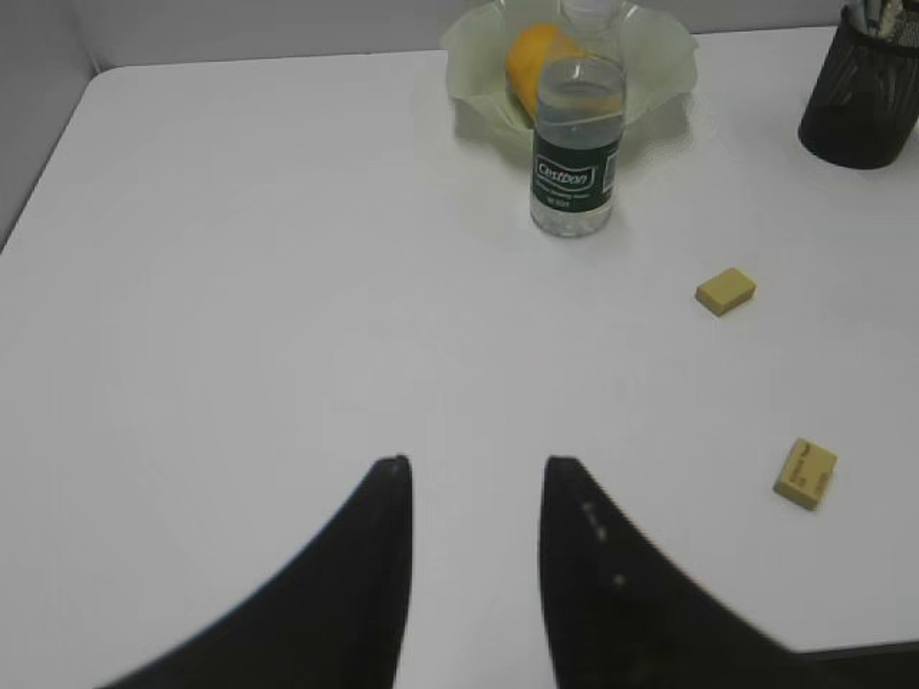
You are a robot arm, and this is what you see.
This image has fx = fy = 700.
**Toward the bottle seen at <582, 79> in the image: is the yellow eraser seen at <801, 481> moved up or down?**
up

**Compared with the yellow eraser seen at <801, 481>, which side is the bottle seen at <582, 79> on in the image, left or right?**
left

